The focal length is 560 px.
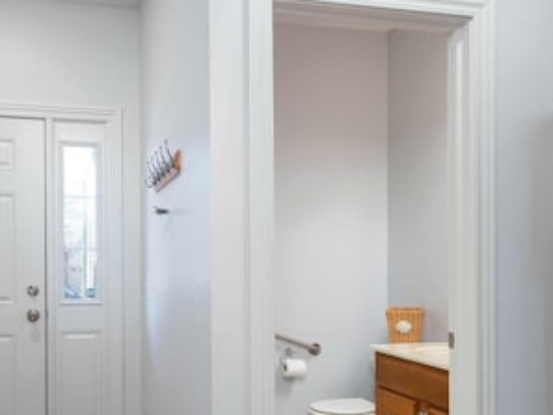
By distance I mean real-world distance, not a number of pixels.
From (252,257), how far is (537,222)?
1037 mm

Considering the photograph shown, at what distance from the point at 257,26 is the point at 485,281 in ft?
3.70

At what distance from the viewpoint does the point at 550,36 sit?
2.20 meters

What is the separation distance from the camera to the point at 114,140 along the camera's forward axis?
331 cm

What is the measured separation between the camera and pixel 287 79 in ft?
12.3

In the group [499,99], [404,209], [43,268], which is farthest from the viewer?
[404,209]

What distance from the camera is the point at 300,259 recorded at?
3.62 meters

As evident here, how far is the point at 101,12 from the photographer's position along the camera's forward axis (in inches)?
133

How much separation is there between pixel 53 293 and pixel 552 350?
2.47 meters

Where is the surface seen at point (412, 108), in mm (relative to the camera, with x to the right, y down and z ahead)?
(802, -588, 3706)

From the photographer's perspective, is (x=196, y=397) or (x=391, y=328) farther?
(x=391, y=328)

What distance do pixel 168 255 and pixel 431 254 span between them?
1656 millimetres

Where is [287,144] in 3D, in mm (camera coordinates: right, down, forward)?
(49, -392, 3707)

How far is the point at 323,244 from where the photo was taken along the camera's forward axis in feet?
12.1

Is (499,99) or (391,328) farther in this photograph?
(391,328)

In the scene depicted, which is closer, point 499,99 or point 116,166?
point 499,99

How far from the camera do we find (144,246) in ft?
10.6

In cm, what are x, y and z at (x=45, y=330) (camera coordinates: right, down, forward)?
(-134, 71, 307)

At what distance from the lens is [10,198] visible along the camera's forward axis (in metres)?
3.08

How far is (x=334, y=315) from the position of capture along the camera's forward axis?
12.0 feet

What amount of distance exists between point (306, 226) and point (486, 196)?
171cm

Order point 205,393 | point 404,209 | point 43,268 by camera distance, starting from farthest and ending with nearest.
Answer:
1. point 404,209
2. point 43,268
3. point 205,393

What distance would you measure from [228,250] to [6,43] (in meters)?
2.25
